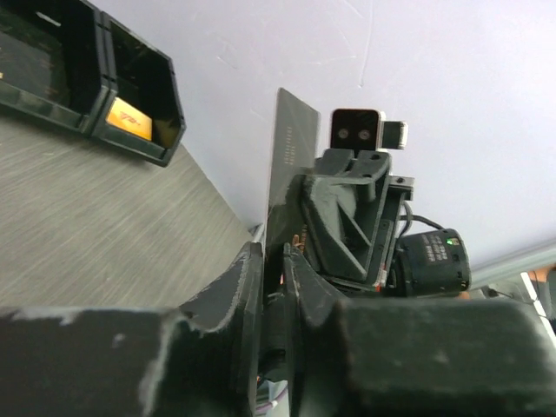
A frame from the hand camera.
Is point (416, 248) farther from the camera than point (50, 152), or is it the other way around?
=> point (50, 152)
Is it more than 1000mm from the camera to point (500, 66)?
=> no
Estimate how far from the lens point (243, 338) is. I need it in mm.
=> around 74mm
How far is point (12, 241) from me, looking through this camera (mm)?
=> around 311mm
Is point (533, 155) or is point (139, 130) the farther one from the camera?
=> point (533, 155)
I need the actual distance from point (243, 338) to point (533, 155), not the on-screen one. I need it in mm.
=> around 655mm
